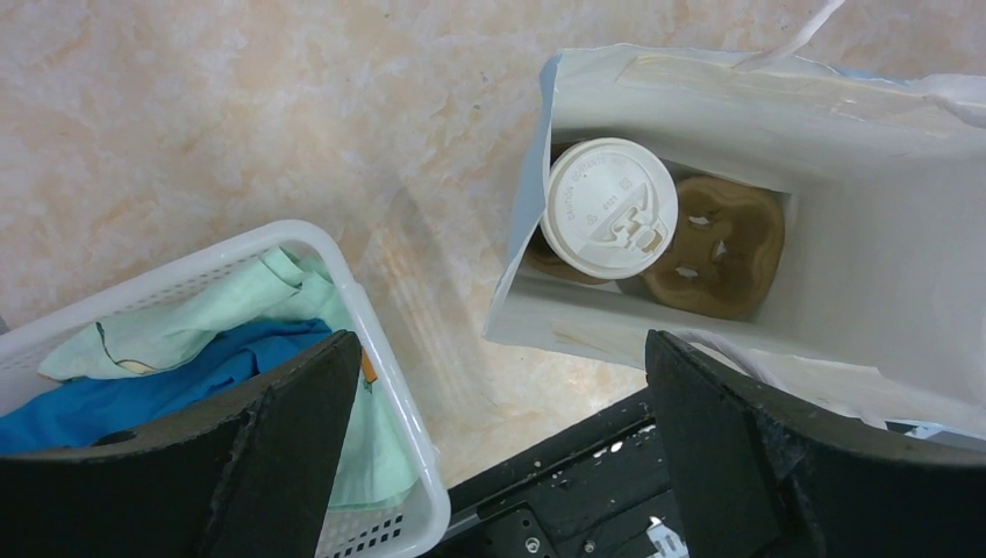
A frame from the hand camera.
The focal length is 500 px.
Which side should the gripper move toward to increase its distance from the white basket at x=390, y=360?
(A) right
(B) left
(A)
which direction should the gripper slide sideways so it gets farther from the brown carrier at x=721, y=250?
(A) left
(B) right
(A)
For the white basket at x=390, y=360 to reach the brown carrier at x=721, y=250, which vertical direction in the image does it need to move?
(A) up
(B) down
(A)
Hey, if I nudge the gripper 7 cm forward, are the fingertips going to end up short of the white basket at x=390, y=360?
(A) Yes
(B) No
(A)
